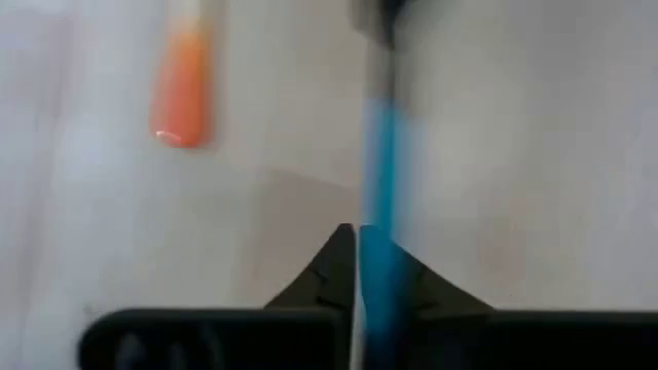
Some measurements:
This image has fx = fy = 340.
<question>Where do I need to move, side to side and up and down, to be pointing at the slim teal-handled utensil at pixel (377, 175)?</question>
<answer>Right by 0.8 cm / up by 1.4 cm</answer>
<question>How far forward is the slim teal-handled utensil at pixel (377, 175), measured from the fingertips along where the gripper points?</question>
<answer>2.4 cm</answer>
